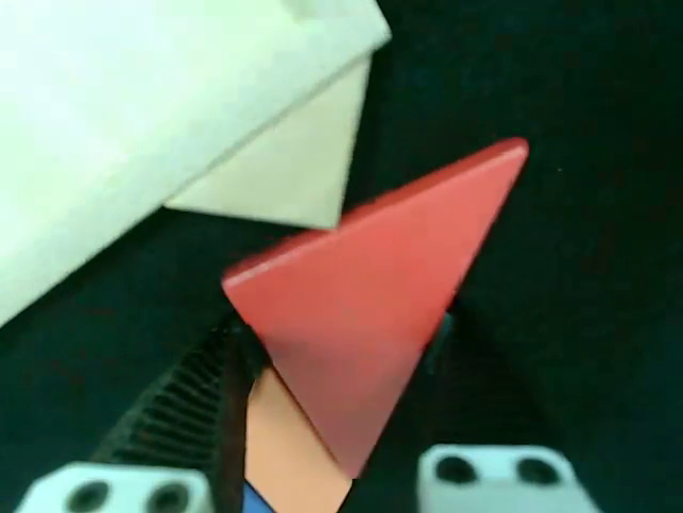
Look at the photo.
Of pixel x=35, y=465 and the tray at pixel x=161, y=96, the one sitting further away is pixel x=35, y=465.
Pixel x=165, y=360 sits 5.0 in from the camera.
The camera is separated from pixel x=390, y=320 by 4.8 in.
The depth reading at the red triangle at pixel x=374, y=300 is 4.7 in.
